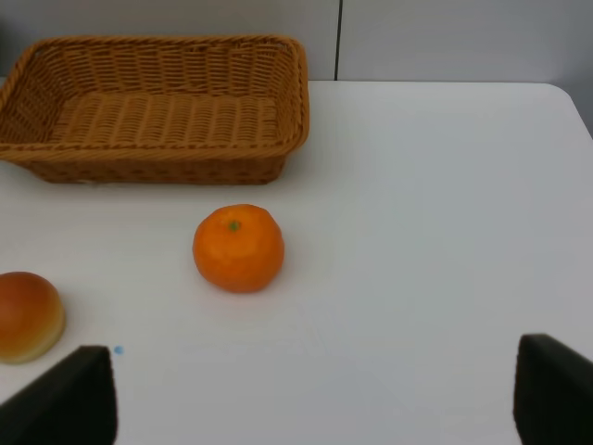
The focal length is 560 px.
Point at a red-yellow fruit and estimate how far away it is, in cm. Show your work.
Pixel: (28, 316)
Edges: (32, 273), (32, 360)
Size in pixels = 360 - 273 = 87 px
Actual size: about 6.1 cm
Distance = focal length * actual size / size in pixels = 560 * 6.1 / 87 = 39.3 cm
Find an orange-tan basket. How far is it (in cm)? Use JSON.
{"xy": [153, 107], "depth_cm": 60.9}
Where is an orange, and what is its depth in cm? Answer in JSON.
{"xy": [238, 248], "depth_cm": 42.9}
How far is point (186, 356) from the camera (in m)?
0.42
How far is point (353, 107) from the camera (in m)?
0.62
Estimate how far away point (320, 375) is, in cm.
40.7
